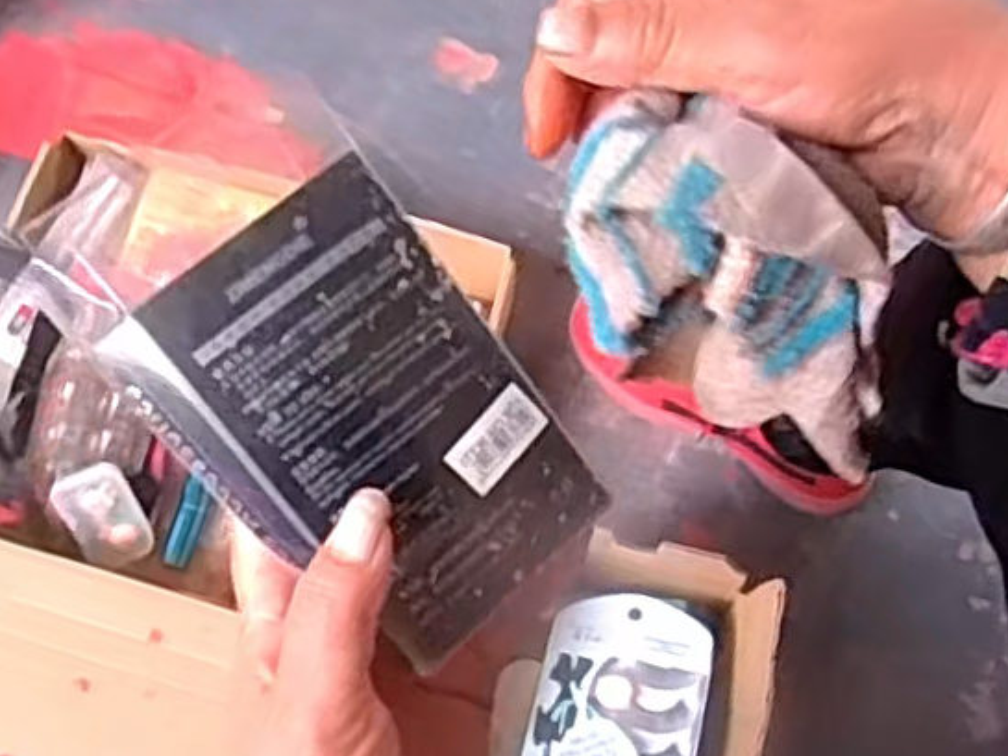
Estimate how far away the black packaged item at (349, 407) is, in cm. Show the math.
Edge pixels: (226, 238), (514, 599)
True span ≈ 12.3 cm
Span in pixels = √((514 - 226)² + (599 - 238)²) = 462 px
Focal length ≈ 1180 px
Depth = focal length · true span / span in pixels = 1180 · 12.3 / 462 = 31.4 cm
